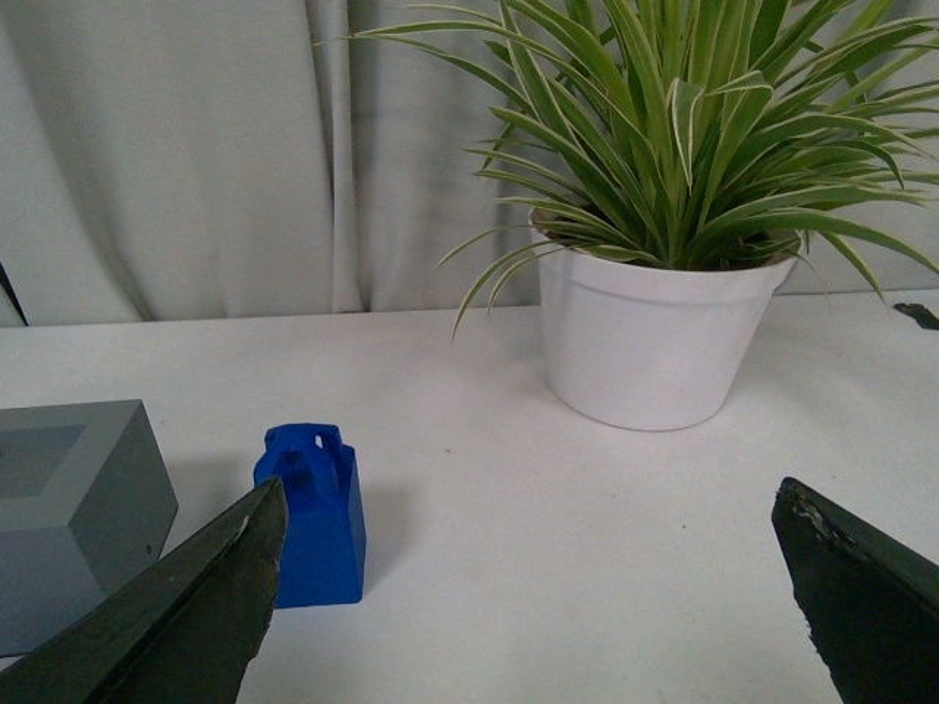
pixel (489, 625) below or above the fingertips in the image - Below.
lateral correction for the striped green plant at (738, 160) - Right.
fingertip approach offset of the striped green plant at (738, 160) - 26.3 centimeters.
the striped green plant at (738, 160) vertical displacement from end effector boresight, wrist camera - Up: 0.3 centimeters.
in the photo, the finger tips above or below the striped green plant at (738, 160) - Below.
